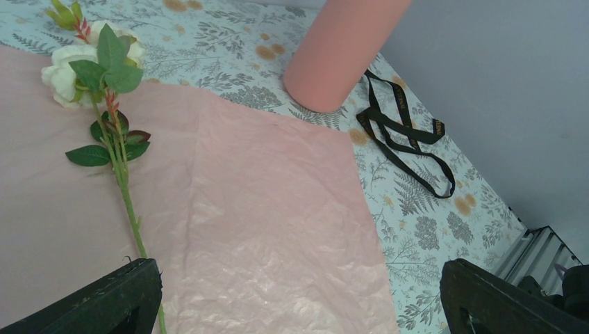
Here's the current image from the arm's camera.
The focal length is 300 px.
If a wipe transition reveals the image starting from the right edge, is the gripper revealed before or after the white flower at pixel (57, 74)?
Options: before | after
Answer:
before
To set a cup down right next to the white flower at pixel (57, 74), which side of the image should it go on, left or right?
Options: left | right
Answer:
left
